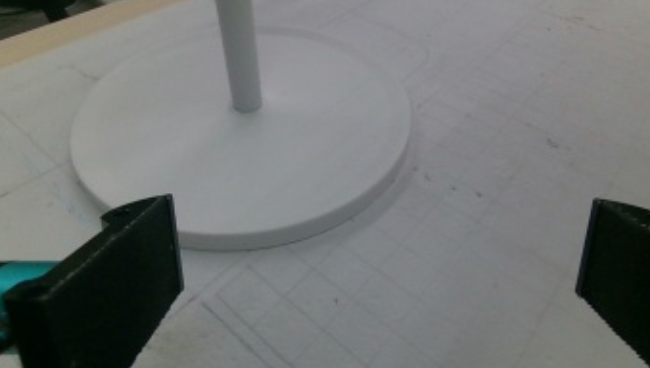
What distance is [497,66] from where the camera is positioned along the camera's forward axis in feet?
1.084

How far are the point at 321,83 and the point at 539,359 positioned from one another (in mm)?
209

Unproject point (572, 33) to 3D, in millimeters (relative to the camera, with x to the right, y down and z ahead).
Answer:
(225, -137, 372)

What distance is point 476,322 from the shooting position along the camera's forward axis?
0.183 meters

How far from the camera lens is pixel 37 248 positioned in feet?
0.684

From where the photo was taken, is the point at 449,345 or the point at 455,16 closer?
the point at 449,345

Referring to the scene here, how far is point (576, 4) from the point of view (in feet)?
1.359

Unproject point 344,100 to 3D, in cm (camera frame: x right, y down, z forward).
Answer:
(1.3, -5.5, 27.7)

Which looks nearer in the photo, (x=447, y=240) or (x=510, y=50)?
(x=447, y=240)

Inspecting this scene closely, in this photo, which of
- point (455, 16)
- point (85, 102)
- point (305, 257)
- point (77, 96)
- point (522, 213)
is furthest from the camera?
point (455, 16)

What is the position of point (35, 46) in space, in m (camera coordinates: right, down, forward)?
(-0.233, -0.111, 0.342)

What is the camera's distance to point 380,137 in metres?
0.253

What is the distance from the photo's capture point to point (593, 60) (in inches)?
13.37

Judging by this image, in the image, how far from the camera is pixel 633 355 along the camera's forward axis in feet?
0.568

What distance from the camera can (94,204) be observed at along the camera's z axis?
0.228m

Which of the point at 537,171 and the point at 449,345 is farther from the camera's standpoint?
the point at 537,171

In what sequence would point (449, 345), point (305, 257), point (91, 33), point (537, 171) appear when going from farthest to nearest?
point (91, 33), point (537, 171), point (305, 257), point (449, 345)

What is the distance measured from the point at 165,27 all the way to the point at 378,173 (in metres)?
0.248

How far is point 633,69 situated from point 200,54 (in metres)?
0.346

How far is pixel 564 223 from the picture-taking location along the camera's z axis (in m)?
0.222

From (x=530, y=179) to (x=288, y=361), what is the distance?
6.83 inches

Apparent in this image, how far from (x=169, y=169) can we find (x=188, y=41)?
0.141m

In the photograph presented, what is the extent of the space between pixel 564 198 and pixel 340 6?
0.271 metres
